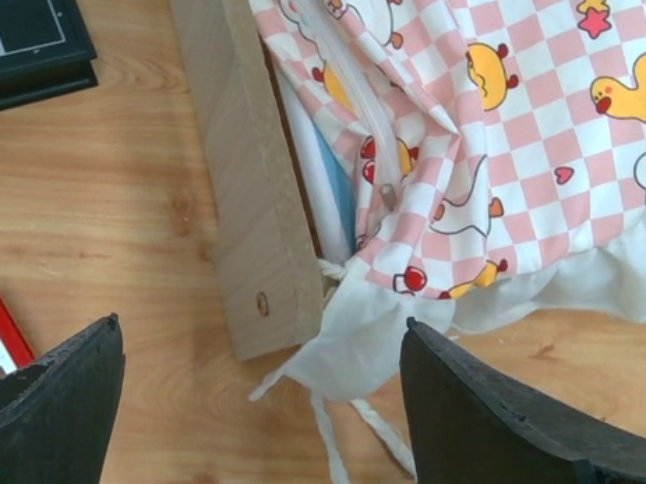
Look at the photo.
What distance separates pixel (380, 368) from pixel (218, 191)? I need it in m. Number only. 0.134
What's the depth of pixel (6, 45) in this frame? I need it in m. Number only. 0.345
For this image, determine the depth of pixel (618, 354). I need it in m. Number only. 0.479
Pixel (380, 368) — depth? I need it in m. Number only. 0.308
What distance separates pixel (618, 354) from pixel (87, 341)? I need it in m. Number only. 0.458
How far from pixel (6, 45) is pixel (376, 285)? I need it in m. Number only. 0.261
